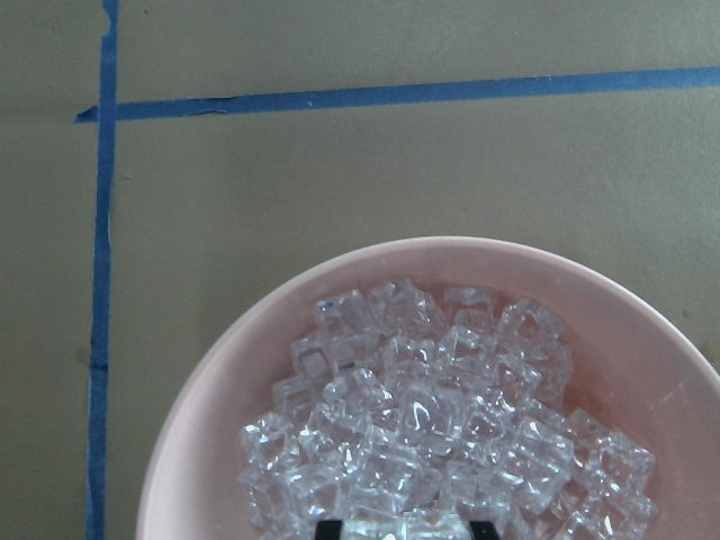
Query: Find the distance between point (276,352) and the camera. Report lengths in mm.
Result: 210 mm
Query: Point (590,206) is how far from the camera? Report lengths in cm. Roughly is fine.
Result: 27 cm
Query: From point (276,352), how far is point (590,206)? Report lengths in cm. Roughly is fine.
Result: 18 cm
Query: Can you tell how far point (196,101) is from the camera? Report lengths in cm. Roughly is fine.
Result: 29 cm
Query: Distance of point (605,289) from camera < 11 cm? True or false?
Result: false
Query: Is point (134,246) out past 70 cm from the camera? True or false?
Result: false
